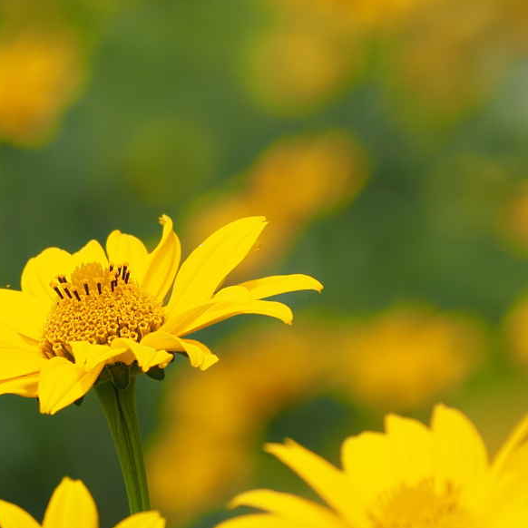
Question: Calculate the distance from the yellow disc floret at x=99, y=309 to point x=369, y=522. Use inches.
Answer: roughly 2.3 in

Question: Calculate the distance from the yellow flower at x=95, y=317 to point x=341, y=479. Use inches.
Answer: roughly 2.0 in

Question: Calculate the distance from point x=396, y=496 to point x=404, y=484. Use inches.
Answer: roughly 0.2 in

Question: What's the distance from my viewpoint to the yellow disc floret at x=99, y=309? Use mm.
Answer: It's roughly 280 mm from the lens.

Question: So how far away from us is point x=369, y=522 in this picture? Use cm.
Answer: 25.4 cm, roughly.

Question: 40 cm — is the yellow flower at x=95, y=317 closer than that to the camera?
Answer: Yes.

